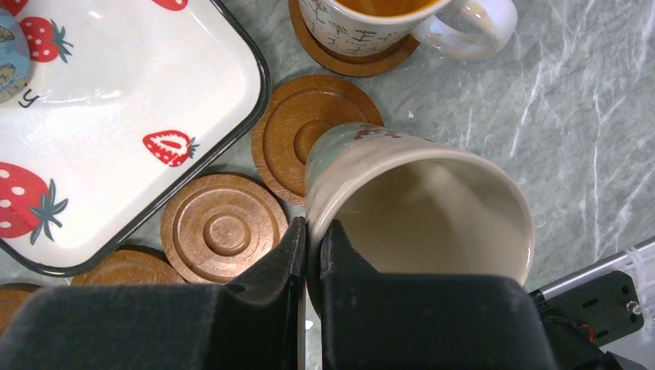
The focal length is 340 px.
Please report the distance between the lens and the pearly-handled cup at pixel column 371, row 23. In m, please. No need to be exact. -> The depth is 0.15 m.
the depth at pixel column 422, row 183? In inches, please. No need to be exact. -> It's roughly 7 in from the lens.
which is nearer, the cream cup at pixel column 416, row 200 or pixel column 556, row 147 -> The closer one is the cream cup at pixel column 416, row 200.
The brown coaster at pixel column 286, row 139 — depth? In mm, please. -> Around 272 mm.
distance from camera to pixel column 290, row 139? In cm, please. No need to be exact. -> The depth is 27 cm.
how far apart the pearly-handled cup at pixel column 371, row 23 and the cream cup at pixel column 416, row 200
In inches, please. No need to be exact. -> That's roughly 4 in.
